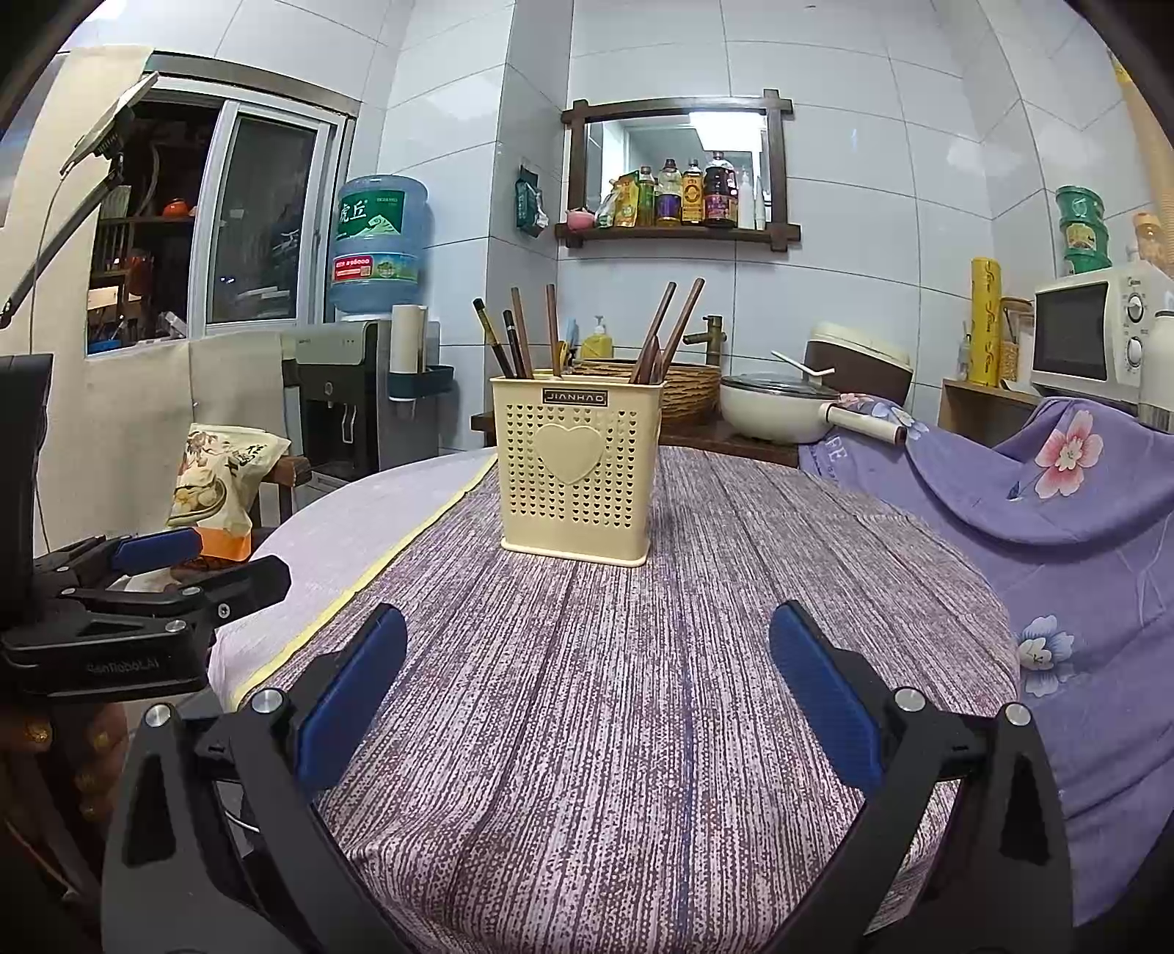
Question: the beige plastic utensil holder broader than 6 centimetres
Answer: yes

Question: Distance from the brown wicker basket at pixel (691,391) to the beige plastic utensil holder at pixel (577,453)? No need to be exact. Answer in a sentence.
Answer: The distance separating the beige plastic utensil holder at pixel (577,453) and the brown wicker basket at pixel (691,391) is roughly 71 centimetres.

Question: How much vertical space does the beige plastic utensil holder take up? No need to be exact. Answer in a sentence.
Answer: In this pose, the height of the beige plastic utensil holder is 15 centimetres.

